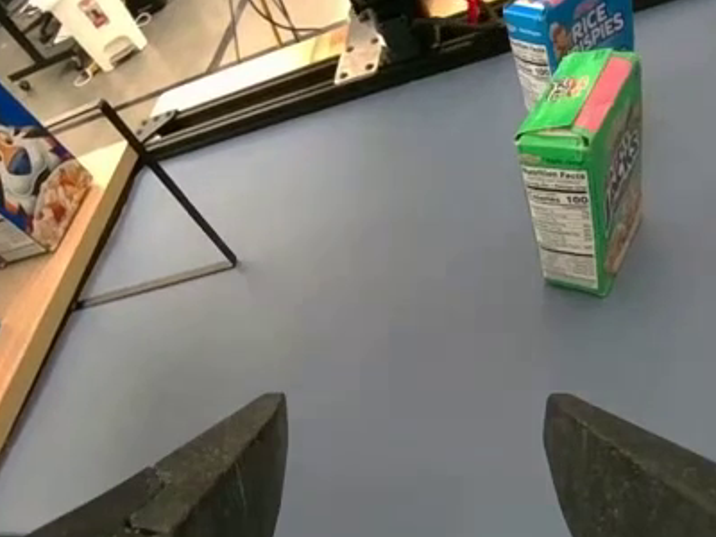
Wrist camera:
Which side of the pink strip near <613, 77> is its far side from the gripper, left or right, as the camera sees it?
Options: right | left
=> right
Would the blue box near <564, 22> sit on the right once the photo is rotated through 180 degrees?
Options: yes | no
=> no
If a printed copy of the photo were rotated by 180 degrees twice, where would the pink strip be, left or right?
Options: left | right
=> right
